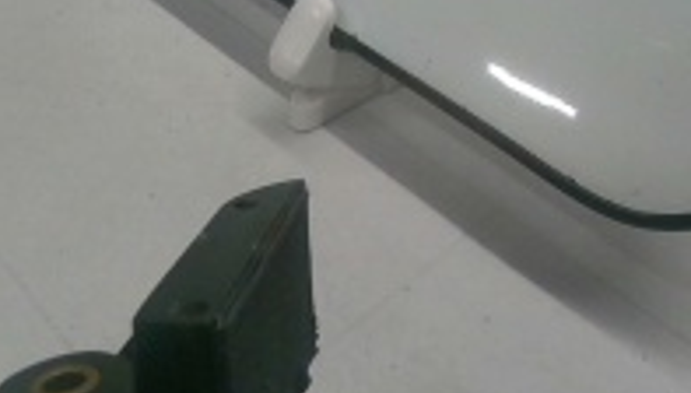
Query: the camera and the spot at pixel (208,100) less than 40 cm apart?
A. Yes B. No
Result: A
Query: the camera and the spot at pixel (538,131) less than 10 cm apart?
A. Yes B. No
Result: B
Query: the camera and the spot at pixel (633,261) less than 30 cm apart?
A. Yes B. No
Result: A
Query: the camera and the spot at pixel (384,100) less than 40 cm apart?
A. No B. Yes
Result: B
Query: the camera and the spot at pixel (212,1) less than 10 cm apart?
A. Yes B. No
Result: B
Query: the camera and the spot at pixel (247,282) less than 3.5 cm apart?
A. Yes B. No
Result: B
